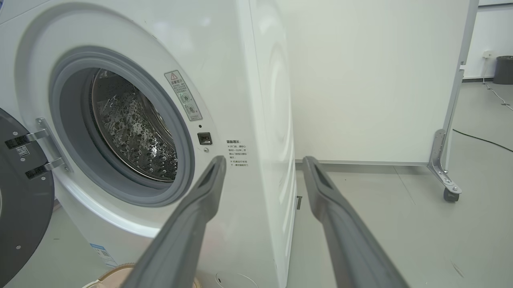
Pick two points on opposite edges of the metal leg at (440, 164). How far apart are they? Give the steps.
True size ≈ 26.7 cm
Edges: (434, 138), (450, 201)
Size in the image = √((450 − 434)² + (201 − 138)²) = 65 px
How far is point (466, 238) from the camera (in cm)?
59.0
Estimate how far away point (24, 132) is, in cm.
42.0
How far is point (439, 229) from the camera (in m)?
0.637
